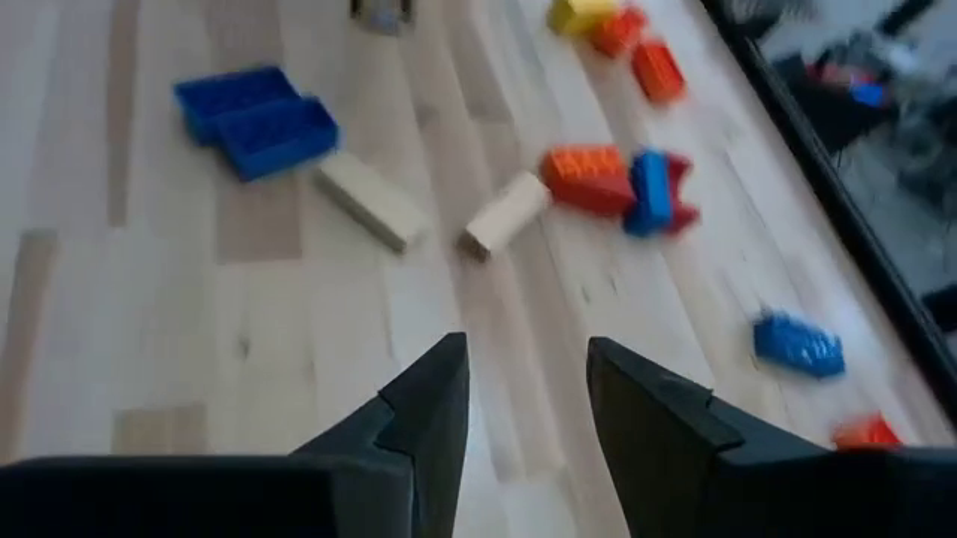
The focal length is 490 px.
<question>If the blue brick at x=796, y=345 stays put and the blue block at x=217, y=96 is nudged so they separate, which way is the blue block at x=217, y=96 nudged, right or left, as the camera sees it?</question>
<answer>Left</answer>
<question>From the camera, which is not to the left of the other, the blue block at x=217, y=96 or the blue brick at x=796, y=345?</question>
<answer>The blue brick</answer>
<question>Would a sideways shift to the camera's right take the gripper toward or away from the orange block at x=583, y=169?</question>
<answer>Toward</answer>
